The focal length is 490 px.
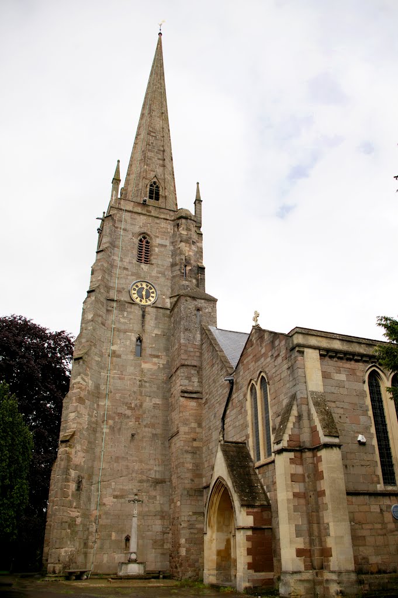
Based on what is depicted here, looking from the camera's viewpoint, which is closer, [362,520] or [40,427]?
[362,520]

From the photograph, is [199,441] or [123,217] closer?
[199,441]

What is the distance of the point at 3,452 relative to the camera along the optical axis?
22.2 metres

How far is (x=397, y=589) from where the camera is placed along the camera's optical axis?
40.4 ft

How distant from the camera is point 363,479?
44.4ft

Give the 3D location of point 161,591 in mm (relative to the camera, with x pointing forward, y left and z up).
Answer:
(15992, 1237, -9526)

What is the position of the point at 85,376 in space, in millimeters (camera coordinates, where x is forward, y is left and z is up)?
(22219, 5130, -3530)

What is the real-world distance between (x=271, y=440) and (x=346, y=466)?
8.71 feet

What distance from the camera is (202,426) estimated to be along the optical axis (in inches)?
866

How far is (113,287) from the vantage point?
85.5 ft

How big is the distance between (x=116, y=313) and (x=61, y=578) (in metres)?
12.0

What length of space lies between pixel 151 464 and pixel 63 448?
4419mm

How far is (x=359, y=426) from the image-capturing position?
1429 cm

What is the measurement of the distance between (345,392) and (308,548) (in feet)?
14.4

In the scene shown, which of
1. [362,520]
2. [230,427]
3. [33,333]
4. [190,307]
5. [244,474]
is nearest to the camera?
[362,520]

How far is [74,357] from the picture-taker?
22516mm

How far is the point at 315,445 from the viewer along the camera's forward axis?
13.1 m

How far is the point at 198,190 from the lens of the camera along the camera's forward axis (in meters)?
33.3

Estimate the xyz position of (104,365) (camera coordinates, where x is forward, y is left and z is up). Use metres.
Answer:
(23.80, 4.59, -3.21)

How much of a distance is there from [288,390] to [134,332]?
482 inches

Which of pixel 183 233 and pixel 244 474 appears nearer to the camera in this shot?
pixel 244 474

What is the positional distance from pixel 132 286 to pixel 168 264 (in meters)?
2.80

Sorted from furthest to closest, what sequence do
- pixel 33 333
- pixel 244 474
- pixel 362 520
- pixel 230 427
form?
pixel 33 333
pixel 230 427
pixel 244 474
pixel 362 520
